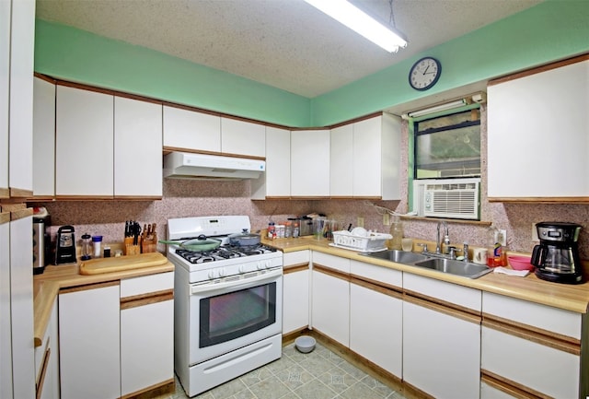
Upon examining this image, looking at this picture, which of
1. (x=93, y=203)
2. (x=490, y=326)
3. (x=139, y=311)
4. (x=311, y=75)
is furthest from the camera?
(x=311, y=75)

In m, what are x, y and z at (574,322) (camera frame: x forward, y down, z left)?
(1.31, 0.57, -1.30)

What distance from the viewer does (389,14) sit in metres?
1.82

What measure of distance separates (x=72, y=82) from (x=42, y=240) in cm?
109

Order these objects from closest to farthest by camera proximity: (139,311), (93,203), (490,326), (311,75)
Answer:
(490,326) → (139,311) → (93,203) → (311,75)

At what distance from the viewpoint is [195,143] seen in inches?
96.6

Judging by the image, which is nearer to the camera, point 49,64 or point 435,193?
point 49,64

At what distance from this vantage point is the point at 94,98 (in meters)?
2.01

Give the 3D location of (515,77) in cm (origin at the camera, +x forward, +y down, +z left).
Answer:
(180, -78, -141)

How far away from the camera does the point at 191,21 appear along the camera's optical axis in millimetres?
1937

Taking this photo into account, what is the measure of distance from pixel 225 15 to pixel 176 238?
1.79m

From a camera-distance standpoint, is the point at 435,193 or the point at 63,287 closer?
the point at 63,287

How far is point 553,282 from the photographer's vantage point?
161 cm

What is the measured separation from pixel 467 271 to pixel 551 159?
90 centimetres

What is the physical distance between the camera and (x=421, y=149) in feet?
8.96

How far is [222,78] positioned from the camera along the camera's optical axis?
106 inches

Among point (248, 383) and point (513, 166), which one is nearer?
point (513, 166)

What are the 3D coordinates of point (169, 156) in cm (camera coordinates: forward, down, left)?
(240, -37, 106)

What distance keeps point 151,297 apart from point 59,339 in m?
0.50

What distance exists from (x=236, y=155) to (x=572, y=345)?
2560mm

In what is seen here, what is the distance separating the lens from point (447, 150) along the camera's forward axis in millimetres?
2533

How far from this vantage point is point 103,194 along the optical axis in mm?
2055

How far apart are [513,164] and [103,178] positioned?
2.80 metres
